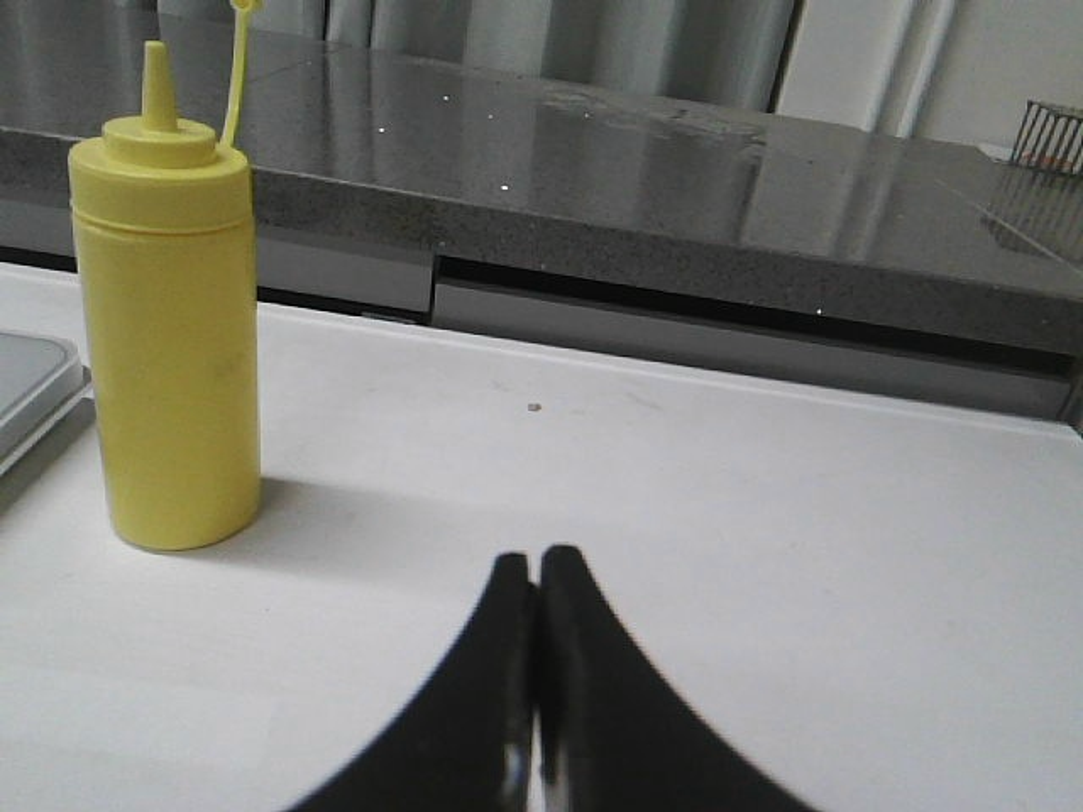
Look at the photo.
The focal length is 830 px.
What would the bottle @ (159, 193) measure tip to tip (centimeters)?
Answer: About 19.8 centimeters.
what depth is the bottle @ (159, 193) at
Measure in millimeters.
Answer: About 286 millimeters.
